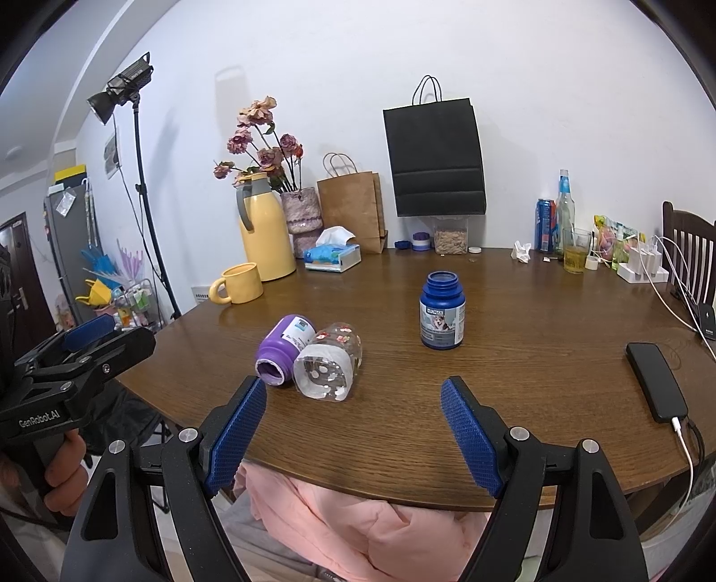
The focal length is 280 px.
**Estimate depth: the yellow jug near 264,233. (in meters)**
about 0.710 meters

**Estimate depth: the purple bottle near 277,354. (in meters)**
about 0.325 meters

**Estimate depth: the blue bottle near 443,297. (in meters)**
about 0.343 meters

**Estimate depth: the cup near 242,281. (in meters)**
about 0.622 meters

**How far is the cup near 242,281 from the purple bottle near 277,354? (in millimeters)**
about 363 millimeters

